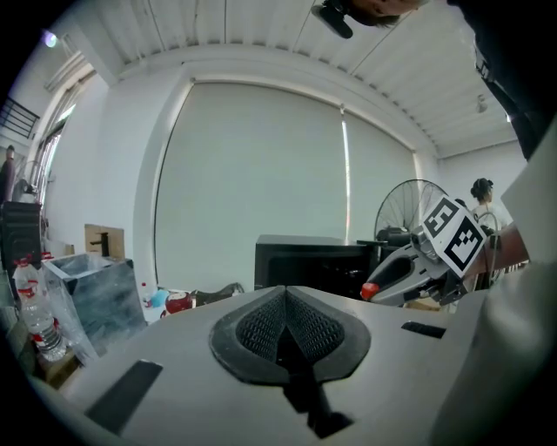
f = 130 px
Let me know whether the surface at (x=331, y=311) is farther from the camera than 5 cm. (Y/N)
Y
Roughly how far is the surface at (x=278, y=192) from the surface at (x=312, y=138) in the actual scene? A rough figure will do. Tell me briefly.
Between the surface at (x=278, y=192) and the surface at (x=312, y=138), the distance is 65 cm.
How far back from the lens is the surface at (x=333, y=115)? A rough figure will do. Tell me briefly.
The camera sees the surface at (x=333, y=115) at a depth of 118 cm.
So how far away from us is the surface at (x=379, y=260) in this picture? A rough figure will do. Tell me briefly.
The distance from the camera to the surface at (x=379, y=260) is 34 cm.
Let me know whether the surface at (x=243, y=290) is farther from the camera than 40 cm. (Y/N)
Y
